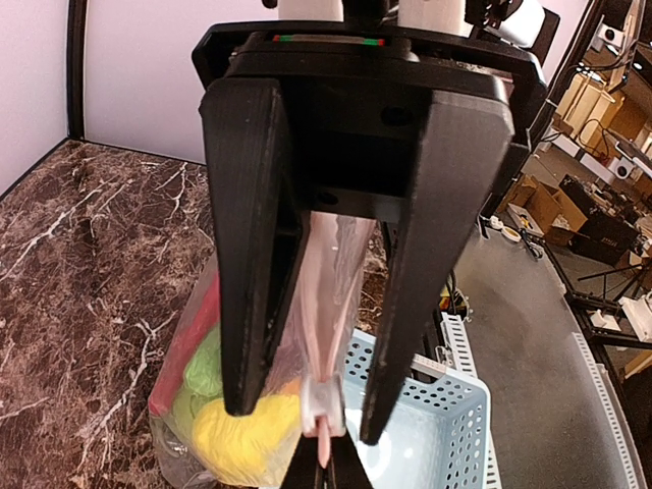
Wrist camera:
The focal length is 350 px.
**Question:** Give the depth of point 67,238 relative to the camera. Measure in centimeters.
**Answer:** Somewhere near 43.3 cm.

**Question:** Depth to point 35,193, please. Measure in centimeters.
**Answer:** Roughly 47.2 cm.

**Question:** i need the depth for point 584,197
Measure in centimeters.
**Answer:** Roughly 274.6 cm from the viewpoint.

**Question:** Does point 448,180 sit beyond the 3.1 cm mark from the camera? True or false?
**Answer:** true

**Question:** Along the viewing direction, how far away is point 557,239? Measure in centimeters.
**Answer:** It's about 278.4 cm away.

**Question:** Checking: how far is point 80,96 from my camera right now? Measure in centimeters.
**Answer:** Estimated at 61.5 cm.

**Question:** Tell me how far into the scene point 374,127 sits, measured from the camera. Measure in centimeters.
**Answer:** Around 8.3 cm.

